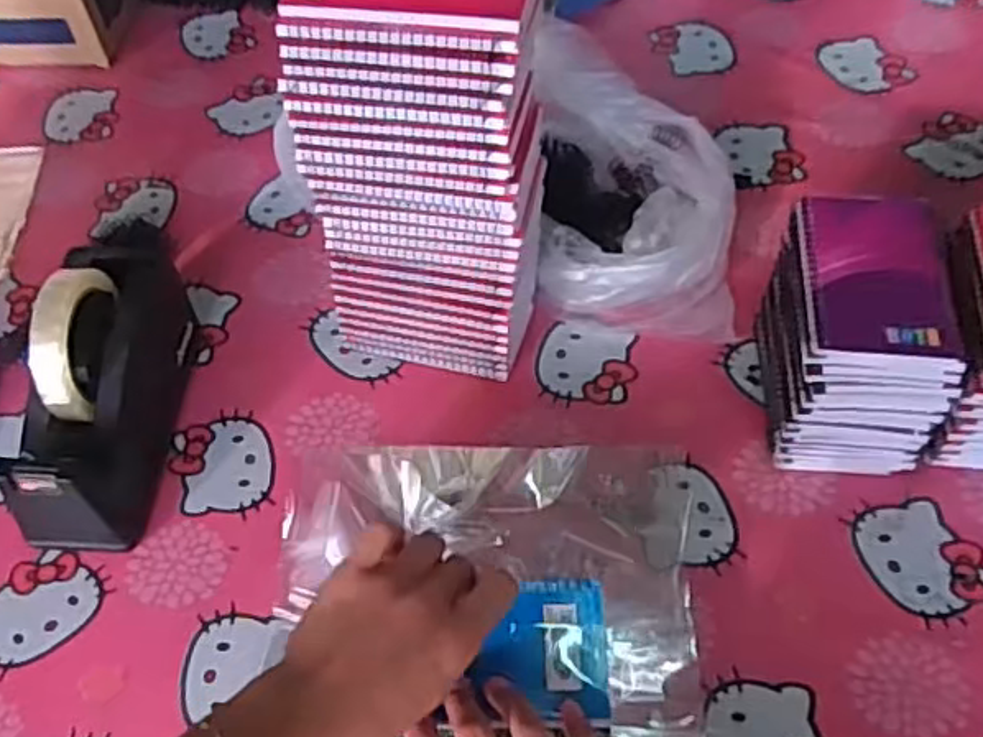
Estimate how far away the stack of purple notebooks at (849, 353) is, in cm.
63.1
